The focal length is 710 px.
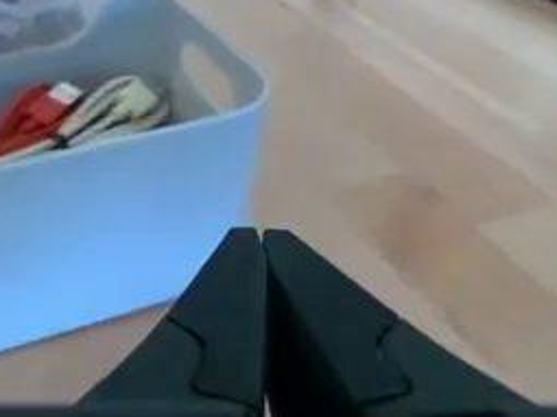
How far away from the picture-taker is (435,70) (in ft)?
1.474

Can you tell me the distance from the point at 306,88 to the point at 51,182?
0.235 m

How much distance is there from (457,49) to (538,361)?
0.269m

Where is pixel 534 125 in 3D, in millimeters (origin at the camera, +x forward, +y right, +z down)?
(400, 137, -46)

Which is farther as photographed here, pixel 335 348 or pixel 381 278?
pixel 381 278

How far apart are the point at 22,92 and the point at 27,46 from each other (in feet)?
0.078

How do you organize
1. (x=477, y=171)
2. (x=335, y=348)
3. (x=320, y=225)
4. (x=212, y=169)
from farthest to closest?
(x=477, y=171)
(x=320, y=225)
(x=212, y=169)
(x=335, y=348)

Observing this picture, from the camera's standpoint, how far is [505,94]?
42.8 cm

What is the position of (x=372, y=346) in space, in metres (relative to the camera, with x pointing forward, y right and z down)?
(0.072, 0.009, 0.013)

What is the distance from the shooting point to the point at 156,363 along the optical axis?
0.065 meters

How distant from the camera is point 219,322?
0.245 feet

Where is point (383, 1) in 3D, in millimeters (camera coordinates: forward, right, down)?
(548, 80, -161)

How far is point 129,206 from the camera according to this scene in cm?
23.7

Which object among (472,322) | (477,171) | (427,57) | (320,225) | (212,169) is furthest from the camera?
(427,57)

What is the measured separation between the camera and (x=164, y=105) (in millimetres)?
337

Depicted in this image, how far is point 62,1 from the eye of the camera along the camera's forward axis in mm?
336

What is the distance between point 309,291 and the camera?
0.278 feet

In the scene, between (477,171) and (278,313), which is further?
(477,171)

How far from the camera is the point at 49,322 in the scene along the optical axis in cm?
25.2

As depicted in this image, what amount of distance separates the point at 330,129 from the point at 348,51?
0.345 feet

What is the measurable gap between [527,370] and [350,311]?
0.200 metres

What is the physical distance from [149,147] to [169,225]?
37 mm

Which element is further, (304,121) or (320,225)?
(304,121)
